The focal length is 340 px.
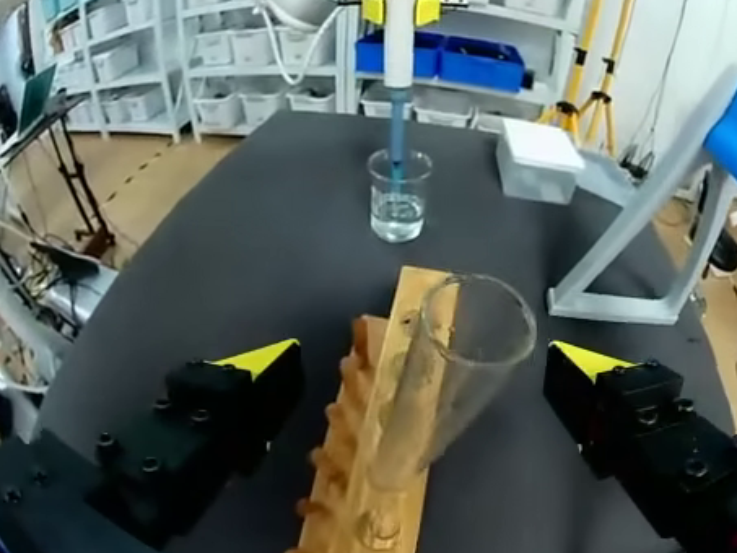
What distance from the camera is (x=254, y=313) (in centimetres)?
31.2

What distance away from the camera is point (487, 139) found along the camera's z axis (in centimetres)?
54.5

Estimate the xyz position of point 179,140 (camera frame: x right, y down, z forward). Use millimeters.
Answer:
(-1502, -958, 2215)

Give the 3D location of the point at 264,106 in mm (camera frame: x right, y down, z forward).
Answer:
(-682, -1010, 1872)

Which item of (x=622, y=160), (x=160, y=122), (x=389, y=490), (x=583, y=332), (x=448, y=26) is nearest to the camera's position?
(x=389, y=490)

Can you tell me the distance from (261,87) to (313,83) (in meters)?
0.398

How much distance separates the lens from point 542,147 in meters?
0.397

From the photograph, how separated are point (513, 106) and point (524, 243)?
1895 millimetres

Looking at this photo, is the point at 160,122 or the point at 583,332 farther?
the point at 160,122

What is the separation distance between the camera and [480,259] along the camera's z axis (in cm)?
35.2

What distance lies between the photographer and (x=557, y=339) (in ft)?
0.918

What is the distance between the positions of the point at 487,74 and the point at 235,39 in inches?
57.48

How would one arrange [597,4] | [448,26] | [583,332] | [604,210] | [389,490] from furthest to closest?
1. [448,26]
2. [597,4]
3. [604,210]
4. [583,332]
5. [389,490]

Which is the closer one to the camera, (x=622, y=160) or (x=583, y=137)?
(x=583, y=137)

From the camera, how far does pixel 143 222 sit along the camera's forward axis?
161.9 cm

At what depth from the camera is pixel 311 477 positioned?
216 millimetres

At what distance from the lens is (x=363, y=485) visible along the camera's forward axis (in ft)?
0.465

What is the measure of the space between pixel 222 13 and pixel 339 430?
278.2 cm

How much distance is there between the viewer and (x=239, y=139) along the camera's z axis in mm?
2170

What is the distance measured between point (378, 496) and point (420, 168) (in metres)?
0.297

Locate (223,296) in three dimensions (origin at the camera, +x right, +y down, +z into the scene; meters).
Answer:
(-0.146, 0.024, 0.324)

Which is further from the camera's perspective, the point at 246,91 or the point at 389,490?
the point at 246,91

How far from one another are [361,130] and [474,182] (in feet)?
0.763
